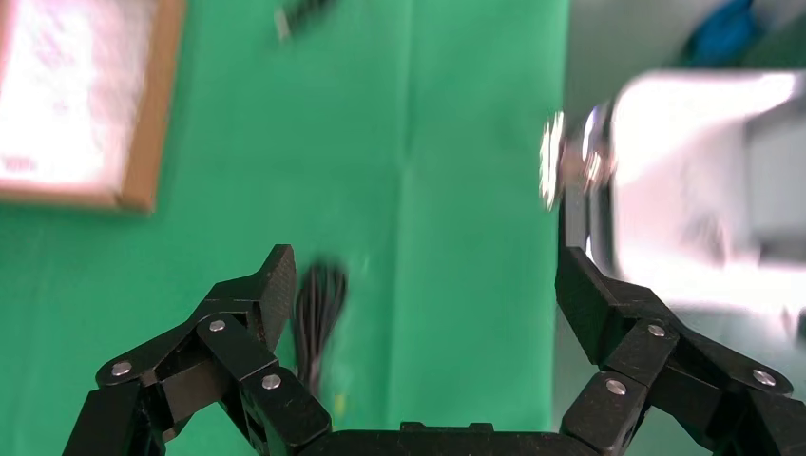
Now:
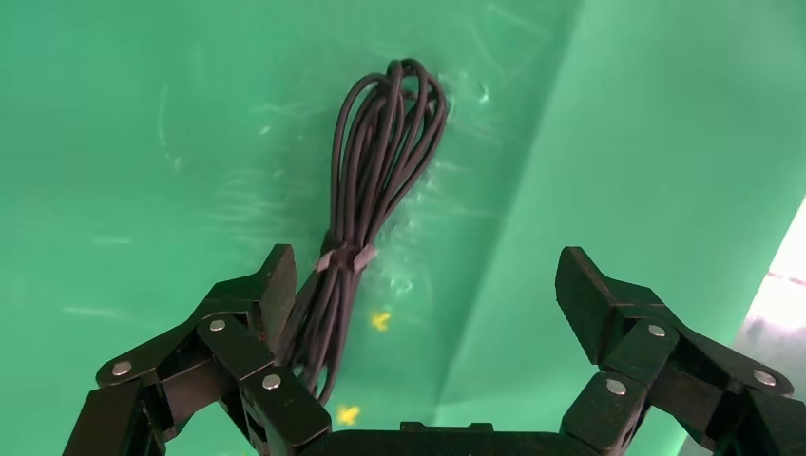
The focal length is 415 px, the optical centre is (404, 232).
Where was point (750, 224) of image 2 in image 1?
[533, 290]
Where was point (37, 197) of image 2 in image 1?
hidden
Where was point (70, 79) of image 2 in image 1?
[131, 307]
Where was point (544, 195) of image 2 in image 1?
[407, 304]
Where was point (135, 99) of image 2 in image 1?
[167, 309]
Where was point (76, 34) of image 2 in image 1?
[133, 282]
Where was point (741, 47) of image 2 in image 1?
[487, 200]
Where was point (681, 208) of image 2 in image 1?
[489, 291]
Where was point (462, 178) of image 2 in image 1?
[357, 307]
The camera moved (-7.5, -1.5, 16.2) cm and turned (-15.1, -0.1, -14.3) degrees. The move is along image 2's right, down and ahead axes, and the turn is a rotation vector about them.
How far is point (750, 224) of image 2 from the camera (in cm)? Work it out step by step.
Match in image 1: (533, 290)
Lens distortion: small
Without the rotation = (533, 290) rotated by (15.1, 0.1, 14.3) degrees = (528, 211)
Shift in x = 528 - 750 = -222 px
Pixels from centre = 528 - 404 = 124 px
Depth = (focal length * move right - pixels from centre * move ahead) / shift = (415 * (-7.5) - 124 * 16.2) / (-222) = (-3112.5 - 2008.8) / (-222) = -5121.3 / (-222) = 23.1 cm
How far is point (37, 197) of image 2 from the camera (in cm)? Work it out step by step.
Match in image 1: hidden, so can't triangulate
Depth: about 21.7 cm
